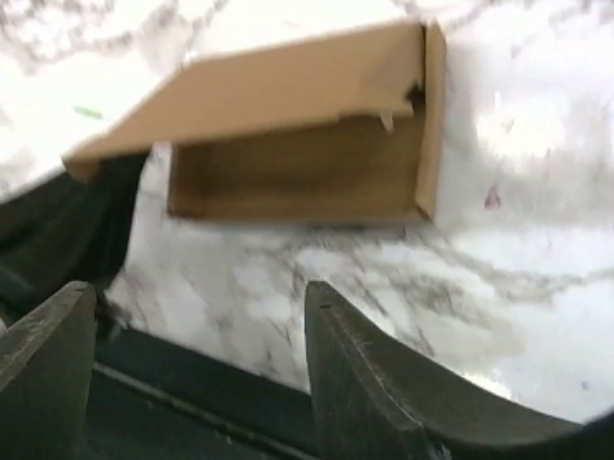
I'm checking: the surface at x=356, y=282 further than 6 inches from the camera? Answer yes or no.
yes
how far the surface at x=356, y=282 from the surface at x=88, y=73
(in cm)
roughly 22.5 centimetres
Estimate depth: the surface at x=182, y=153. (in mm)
roughly 342 millimetres
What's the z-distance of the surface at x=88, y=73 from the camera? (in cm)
roughly 40.5 centimetres
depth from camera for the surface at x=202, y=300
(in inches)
roughly 14.1 inches
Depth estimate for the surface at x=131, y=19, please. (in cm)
roughly 39.0 centimetres
